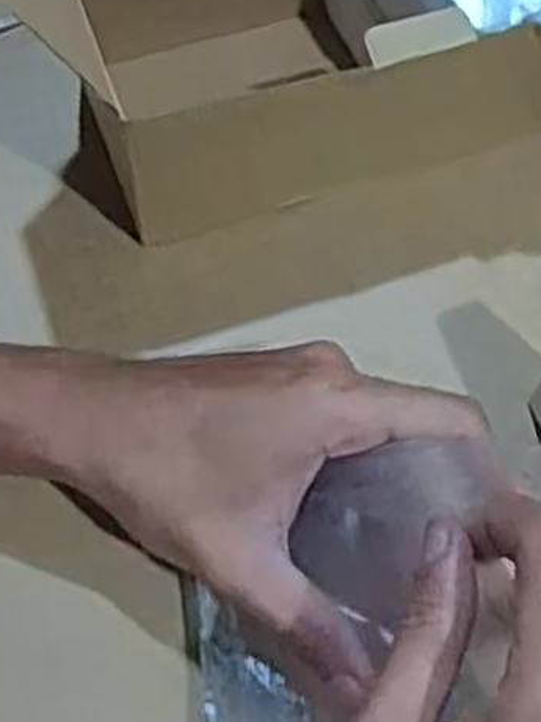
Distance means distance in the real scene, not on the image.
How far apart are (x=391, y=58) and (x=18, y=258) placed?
0.174 m

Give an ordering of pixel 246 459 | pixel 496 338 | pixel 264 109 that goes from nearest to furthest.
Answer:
pixel 246 459 → pixel 264 109 → pixel 496 338

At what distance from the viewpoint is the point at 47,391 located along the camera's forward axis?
1.139 ft

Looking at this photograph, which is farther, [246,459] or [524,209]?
[524,209]

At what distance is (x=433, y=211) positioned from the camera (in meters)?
0.437

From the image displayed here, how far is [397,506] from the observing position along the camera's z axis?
13.66 inches

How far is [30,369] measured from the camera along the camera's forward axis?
353 millimetres

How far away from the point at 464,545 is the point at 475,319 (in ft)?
0.505

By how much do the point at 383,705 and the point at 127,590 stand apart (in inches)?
5.30

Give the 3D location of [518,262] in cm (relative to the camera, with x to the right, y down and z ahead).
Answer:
(10.3, -4.1, 43.3)

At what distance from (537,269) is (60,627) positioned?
9.05 inches

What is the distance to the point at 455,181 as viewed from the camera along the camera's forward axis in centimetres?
44.3

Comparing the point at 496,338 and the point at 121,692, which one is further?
the point at 496,338

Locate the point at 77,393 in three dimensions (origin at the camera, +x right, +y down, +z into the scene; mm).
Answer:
(-61, 10, 346)

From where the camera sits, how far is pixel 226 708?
36.2 centimetres

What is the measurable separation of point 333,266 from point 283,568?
14.0 centimetres

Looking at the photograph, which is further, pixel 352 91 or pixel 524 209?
pixel 524 209

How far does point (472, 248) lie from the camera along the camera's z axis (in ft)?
1.422

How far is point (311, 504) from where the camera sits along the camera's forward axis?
349 millimetres

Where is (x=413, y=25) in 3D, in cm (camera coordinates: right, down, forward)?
(5.0, -11.7, 35.8)

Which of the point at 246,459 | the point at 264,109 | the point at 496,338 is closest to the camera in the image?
the point at 246,459

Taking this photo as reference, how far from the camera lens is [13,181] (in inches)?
17.24

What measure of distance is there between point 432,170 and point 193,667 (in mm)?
221
